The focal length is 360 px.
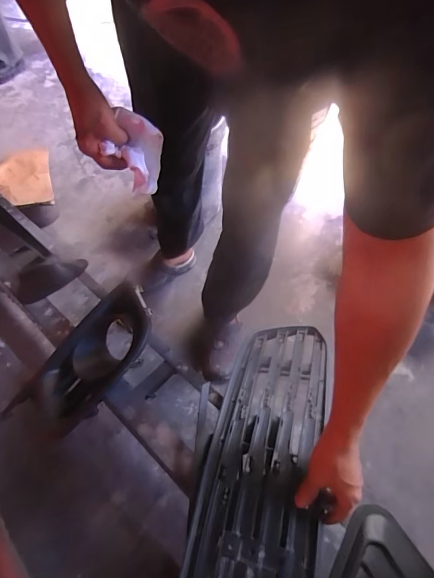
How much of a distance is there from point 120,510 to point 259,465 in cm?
53.1

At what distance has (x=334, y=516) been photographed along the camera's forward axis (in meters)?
0.51

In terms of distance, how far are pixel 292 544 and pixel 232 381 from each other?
246 millimetres

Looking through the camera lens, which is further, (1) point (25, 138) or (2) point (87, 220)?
(1) point (25, 138)

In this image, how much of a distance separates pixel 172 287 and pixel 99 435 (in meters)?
0.52

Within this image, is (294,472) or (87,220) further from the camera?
(87,220)

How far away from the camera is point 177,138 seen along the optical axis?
2.813 feet

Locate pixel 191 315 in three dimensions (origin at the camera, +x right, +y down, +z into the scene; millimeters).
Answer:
(-88, 91, 1192)

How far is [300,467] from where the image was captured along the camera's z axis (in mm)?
539

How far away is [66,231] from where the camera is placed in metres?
1.38

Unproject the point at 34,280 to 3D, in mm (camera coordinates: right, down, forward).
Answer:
(-417, -16, 799)

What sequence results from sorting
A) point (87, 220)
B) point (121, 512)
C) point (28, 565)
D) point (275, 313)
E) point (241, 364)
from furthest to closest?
point (87, 220)
point (275, 313)
point (121, 512)
point (28, 565)
point (241, 364)

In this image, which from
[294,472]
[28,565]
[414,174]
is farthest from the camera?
[28,565]

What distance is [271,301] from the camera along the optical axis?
118.3cm

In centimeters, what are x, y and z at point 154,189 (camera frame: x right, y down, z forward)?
(-11.1, -17.3, 64.6)

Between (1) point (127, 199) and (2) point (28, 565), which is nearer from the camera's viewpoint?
(2) point (28, 565)

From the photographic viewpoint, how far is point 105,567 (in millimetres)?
763

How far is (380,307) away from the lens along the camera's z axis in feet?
1.15

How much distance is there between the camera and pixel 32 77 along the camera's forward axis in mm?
2071

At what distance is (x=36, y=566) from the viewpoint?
71.1 cm

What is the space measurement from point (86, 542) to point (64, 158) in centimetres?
150.8

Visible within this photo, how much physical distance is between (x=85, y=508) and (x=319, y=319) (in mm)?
848

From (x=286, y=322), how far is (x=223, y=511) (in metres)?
0.73
